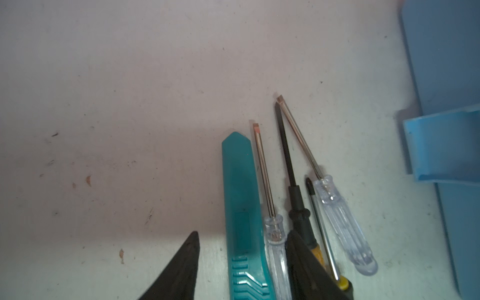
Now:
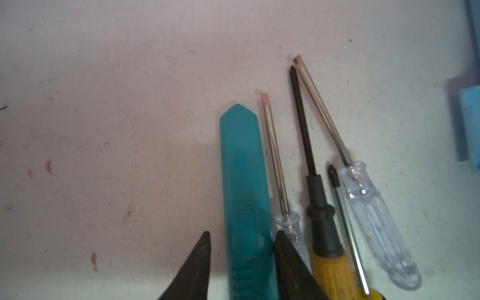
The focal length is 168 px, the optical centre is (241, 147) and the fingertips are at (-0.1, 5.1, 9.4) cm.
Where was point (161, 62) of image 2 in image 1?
[177, 99]
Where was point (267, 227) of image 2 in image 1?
[259, 226]
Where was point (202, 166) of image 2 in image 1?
[208, 179]
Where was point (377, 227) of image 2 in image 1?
[342, 226]
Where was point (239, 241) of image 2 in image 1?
[236, 238]
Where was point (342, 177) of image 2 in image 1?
[316, 187]
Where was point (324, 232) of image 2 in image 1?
[302, 230]
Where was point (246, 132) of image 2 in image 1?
[242, 153]
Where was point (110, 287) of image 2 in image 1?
[133, 277]
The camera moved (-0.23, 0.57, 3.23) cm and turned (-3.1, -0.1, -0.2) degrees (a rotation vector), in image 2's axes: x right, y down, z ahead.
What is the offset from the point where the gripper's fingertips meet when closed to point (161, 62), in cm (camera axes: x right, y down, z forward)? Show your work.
Same point in image 1: (177, 99)
Lens distortion: small
Corrected for the turn = (177, 99) rotated by (3.1, 0.1, 0.2) degrees = (176, 89)
Disparity in y = 89 - 62 = 27 px
Pixels from centre = 89 - 147 = -58 px
Depth = (focal length * move down - pixels from centre * move ahead) / disparity = (168 * 0.57 - (-58) * 3.23) / 27 = (95.76 - (-187.34)) / 27 = 283.1 / 27 = 10.5 cm
Right of the camera ~ -5.0 cm
Down from the camera ~ -5.0 cm
Offset = (right, down, depth) - fingertips = (-5.0, -5.0, 10.5) - (-0.1, 5.1, 9.4) = (-4.9, -10.1, 1.1) cm
Would the fingertips close on that exact spot? no
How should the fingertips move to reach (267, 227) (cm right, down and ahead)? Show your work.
Same point in image 1: (259, 226)
Lens distortion: small
Corrected for the turn = (259, 226) rotated by (3.1, 0.1, 0.2) degrees = (259, 215)
Disparity in y = 215 - 227 = -12 px
Pixels from centre = 215 - 147 = 68 px
Depth = (focal length * move down - pixels from centre * move ahead) / disparity = (168 * 0.57 - 68 * 3.23) / (-12) = (95.76 - 219.64) / (-12) = -123.88 / (-12) = 10.3 cm
Right of the camera ~ 1.6 cm
Down from the camera ~ 4.6 cm
Offset = (right, down, depth) - fingertips = (1.6, 4.6, 10.3) - (-0.1, 5.1, 9.4) = (1.7, -0.5, 0.9) cm
Would the fingertips close on that exact spot? maybe
